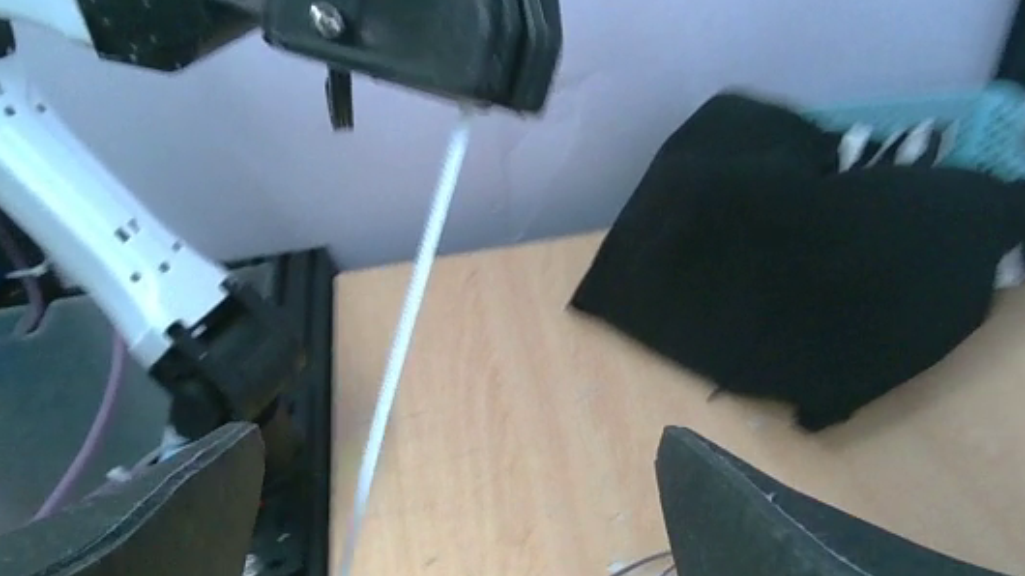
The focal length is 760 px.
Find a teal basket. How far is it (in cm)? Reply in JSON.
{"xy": [991, 120], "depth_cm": 75.4}
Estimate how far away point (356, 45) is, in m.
0.145
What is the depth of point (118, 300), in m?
0.442
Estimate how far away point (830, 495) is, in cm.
50.1
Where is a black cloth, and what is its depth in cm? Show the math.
Position in the image: (801, 281)
Edges: (651, 164), (973, 329)
Size in the image = sqrt((973 - 651)^2 + (329 - 164)^2) = 362 px
True size: about 28.0 cm
Distance from the camera = focal length * true size / size in the image = 760 * 28.0 / 362 = 58.8 cm
